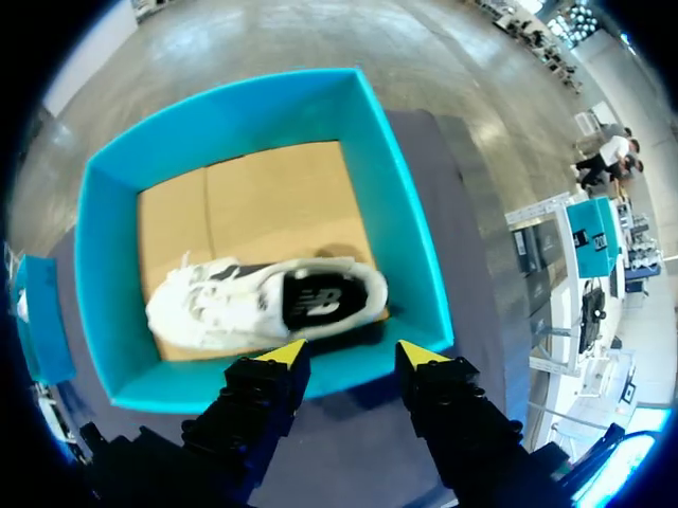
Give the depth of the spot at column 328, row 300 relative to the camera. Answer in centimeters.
23.1
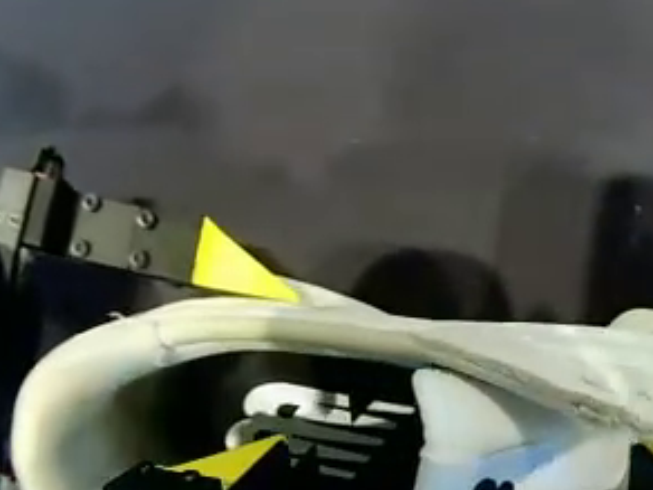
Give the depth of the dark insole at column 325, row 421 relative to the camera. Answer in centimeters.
14.5
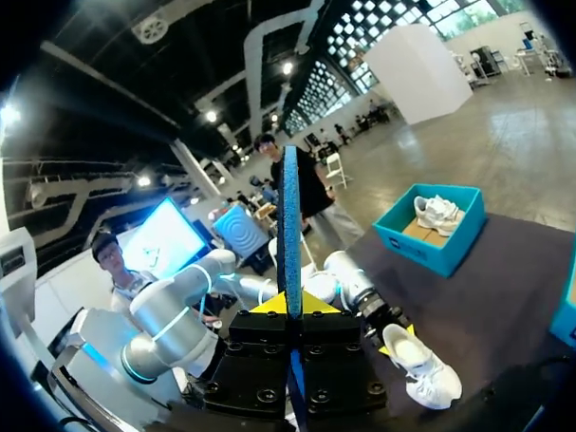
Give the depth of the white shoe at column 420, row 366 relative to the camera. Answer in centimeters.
23.5
